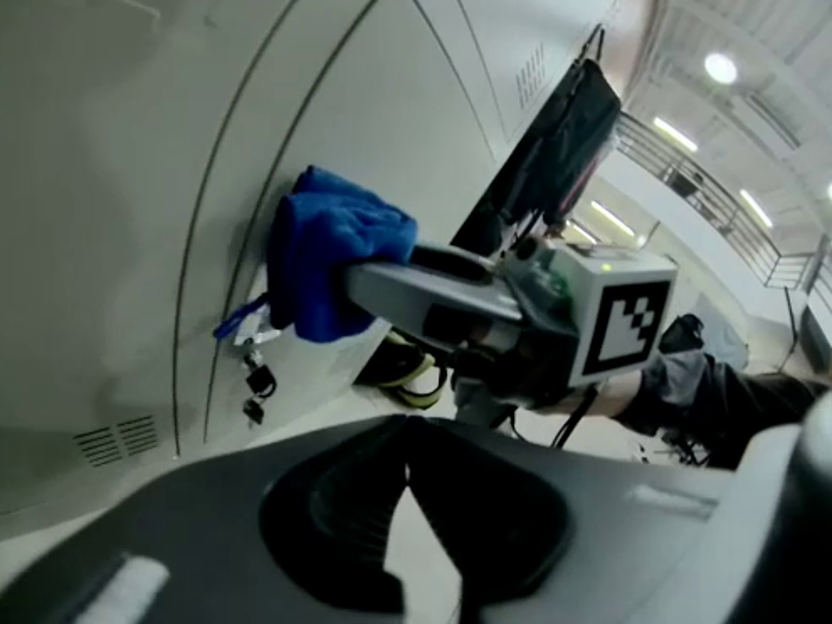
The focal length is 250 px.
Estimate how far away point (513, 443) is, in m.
0.066
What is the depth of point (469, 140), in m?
0.224
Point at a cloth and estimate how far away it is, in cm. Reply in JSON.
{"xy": [328, 226], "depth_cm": 11.0}
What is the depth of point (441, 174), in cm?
23.1
